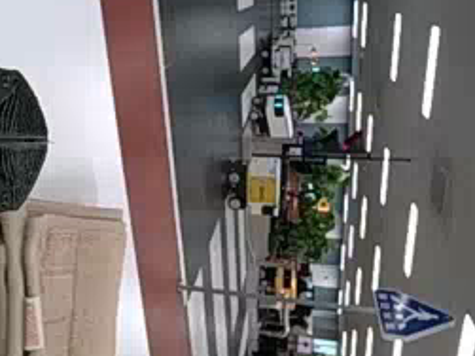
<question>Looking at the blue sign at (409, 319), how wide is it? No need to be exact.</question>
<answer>48 cm.</answer>
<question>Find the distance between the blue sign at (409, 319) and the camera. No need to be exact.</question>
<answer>283 cm.</answer>
